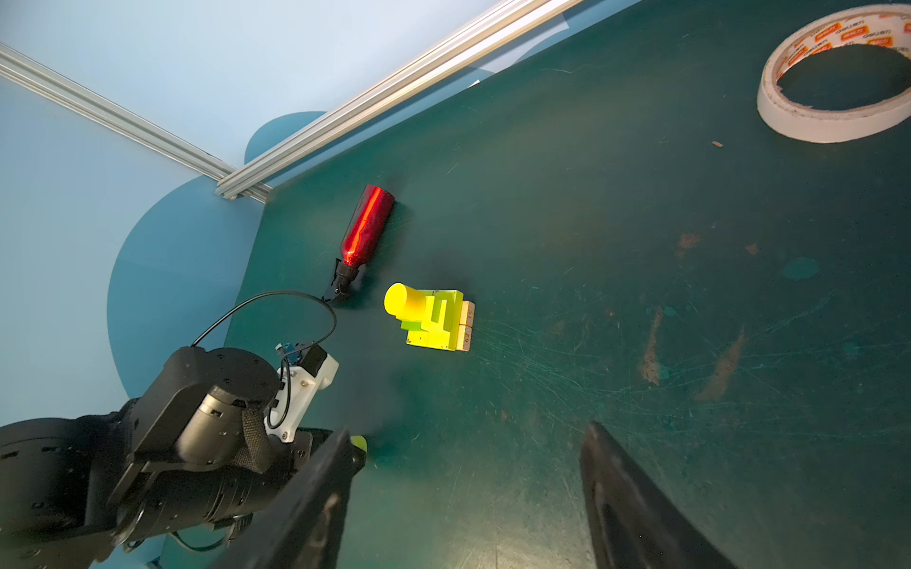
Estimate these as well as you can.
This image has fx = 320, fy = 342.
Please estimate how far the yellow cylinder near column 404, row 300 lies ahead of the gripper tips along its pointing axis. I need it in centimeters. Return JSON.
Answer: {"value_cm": 20.4}
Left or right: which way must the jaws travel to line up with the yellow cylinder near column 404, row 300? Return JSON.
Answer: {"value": "left"}
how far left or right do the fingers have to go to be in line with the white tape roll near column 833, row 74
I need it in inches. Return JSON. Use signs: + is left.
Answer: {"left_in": -11.8}
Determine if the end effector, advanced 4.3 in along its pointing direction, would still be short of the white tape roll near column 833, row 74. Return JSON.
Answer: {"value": true}
